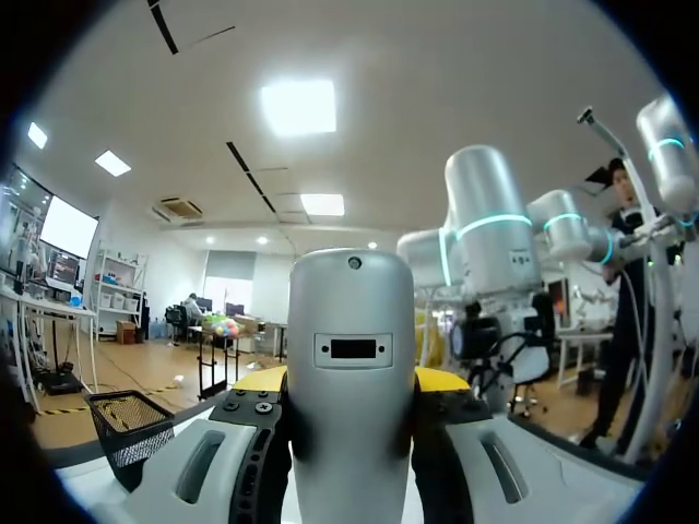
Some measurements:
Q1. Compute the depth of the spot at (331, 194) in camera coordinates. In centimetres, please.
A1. 309.7 cm

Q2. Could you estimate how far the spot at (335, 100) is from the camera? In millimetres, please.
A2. 1558 mm

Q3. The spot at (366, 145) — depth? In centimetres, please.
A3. 212.0 cm

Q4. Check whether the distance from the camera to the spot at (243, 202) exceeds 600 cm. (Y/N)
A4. N

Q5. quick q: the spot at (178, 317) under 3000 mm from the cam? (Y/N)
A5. N

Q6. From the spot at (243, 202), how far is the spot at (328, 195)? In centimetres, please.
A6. 140.2 cm

